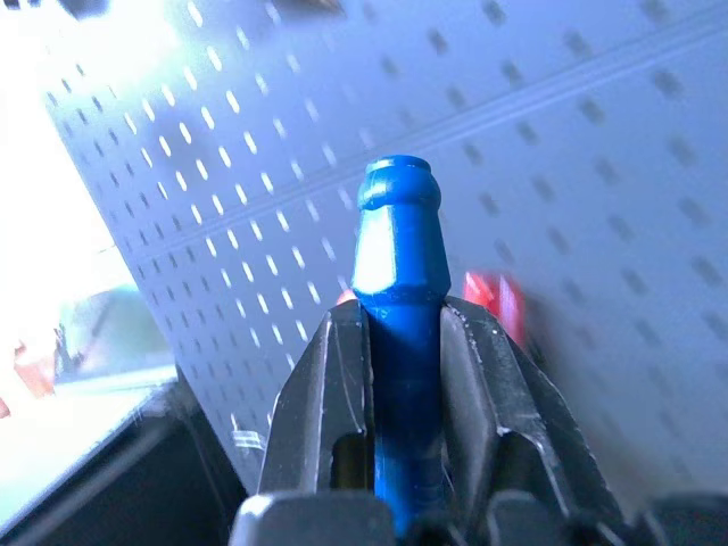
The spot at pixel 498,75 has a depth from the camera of 18.3 centimeters.
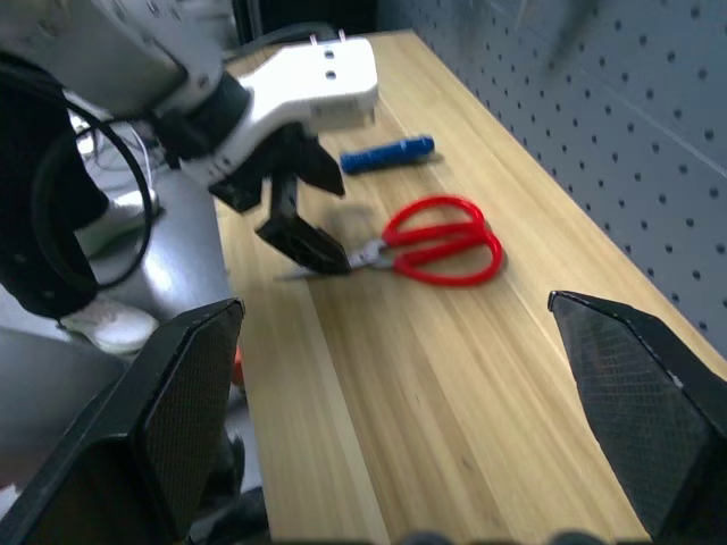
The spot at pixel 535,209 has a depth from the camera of 36.5 centimeters.
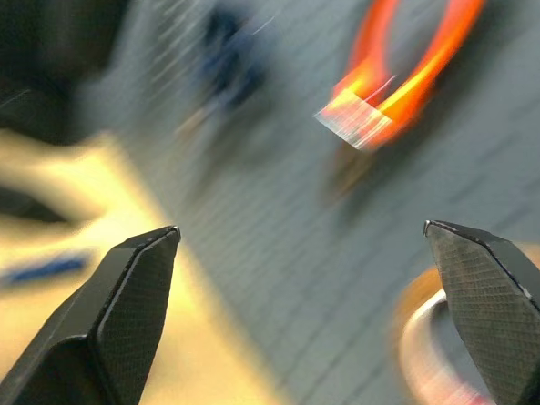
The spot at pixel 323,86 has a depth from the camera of 23.1 centimeters.
